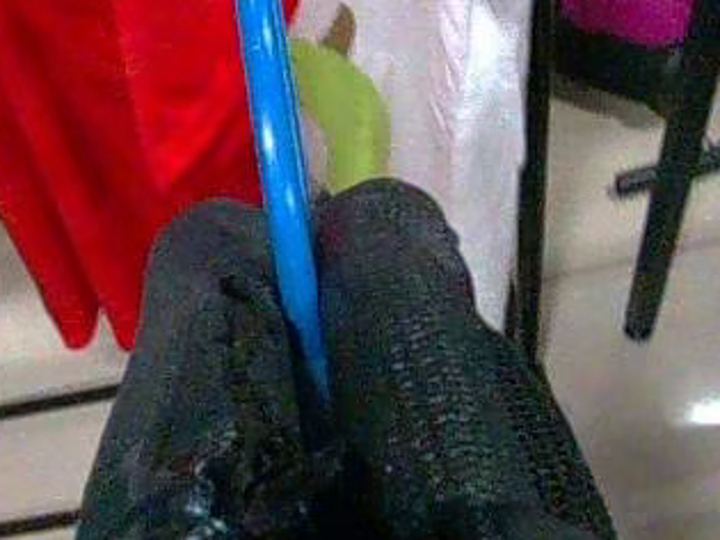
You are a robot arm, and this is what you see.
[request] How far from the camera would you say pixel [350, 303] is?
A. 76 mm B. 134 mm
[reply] A.
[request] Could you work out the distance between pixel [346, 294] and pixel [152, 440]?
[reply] 22 mm
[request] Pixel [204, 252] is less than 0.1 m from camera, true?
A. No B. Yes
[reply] B.
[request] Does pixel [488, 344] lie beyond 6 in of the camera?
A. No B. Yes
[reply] A.
